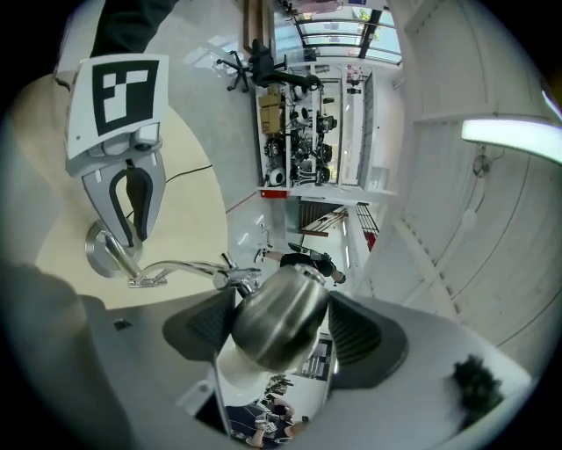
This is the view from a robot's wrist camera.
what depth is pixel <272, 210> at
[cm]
Looks like 325.7 centimeters.

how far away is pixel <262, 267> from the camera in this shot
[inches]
That's 124.5 inches.

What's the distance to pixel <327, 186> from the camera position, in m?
Close to 2.396 meters.

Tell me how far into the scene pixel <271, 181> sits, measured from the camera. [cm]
Close to 230.1 centimeters.

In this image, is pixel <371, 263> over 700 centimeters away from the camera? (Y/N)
N

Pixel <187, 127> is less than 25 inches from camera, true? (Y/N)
Y

